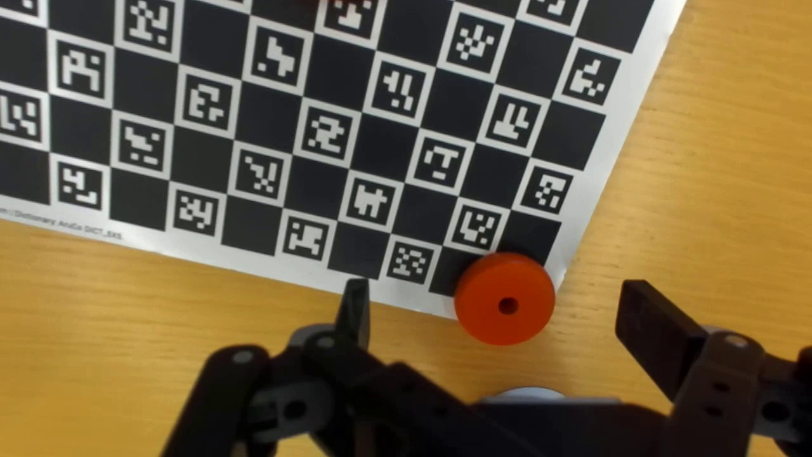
the orange pierced disc located at x=505, y=292 width, estimated: 3.7 centimetres
camera depth of the orange pierced disc located at x=505, y=292: 17.1 centimetres
the orange pierced disc located at x=505, y=292–the board located at x=311, y=143 distance: 8.8 centimetres
the board located at x=311, y=143 observed depth: 16.0 centimetres
